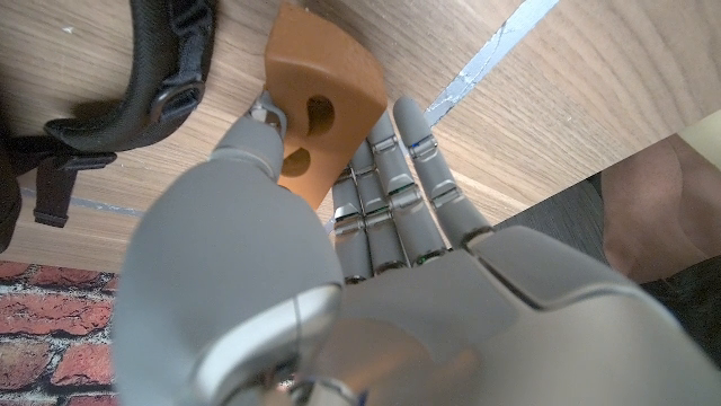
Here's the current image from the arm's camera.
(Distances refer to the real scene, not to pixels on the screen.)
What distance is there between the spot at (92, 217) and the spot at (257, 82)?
~31.9 cm
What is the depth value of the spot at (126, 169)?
~25.7 cm
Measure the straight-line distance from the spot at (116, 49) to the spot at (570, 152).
~39.1 cm
